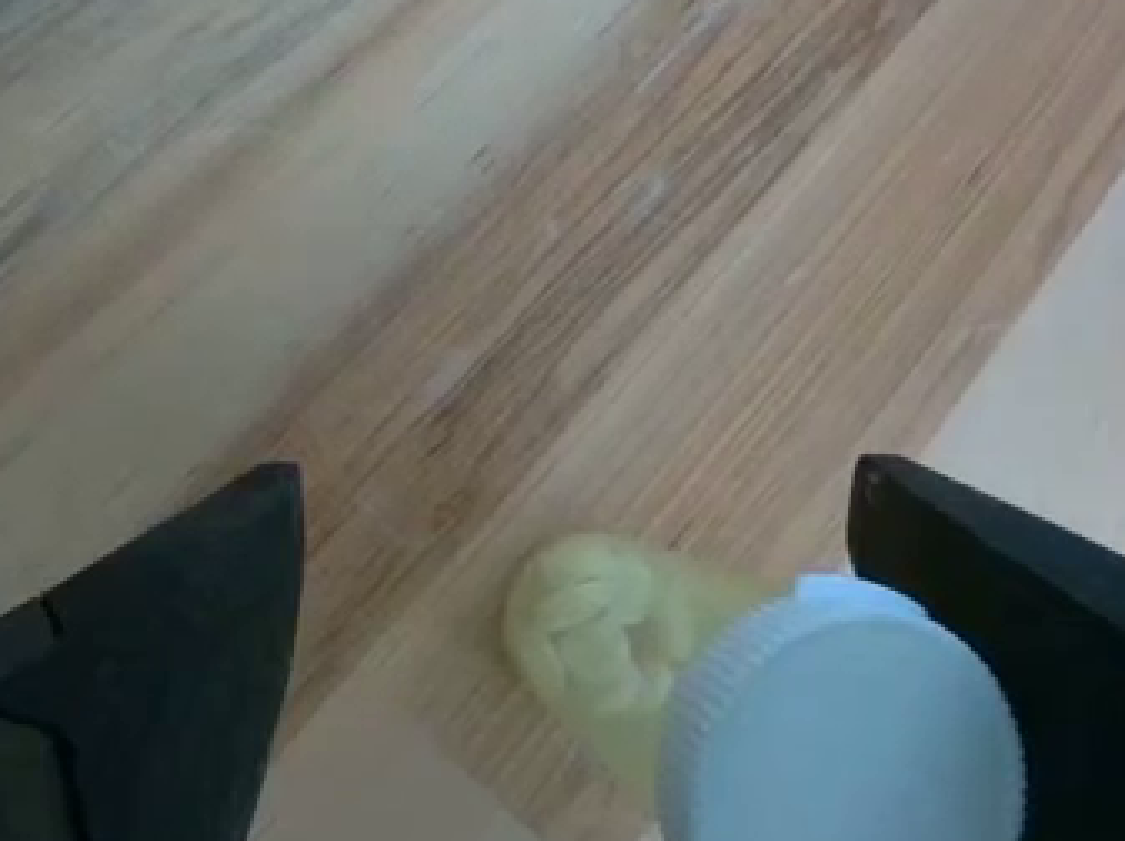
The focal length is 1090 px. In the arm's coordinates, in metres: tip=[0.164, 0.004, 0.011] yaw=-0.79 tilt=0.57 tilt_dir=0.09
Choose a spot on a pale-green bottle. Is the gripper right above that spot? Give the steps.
Pale-green bottle: pixel (819, 732)
Spot straight below the gripper: (487, 493)
Error right in the image: about -0.008 m (measured in the arm's xy plane; from this camera angle, the point appears right of the landing spot)
Error up in the image: about -0.009 m
Image right, in the arm's axes = (cos(yaw), sin(yaw)) = (cos(-0.79), sin(-0.79)) = (0.704, -0.710)
Image up, in the arm's axes = (-sin(yaw), cos(yaw)) = (0.710, 0.704)
Move = error right * image right + error up * image up = -0.008 * (0.704, -0.710) + (-0.009) * (0.710, 0.704) = (-0.012, -0.001) m
New position = tip + move = (0.164, 0.004) + (-0.012, -0.001) = (0.152, 0.003) m
Length of the move = sqrt((-0.012)^2 + (-0.001)^2) = 0.012 m
Lined up (within 0.02 m)? 0.012 < 0.02, so yes
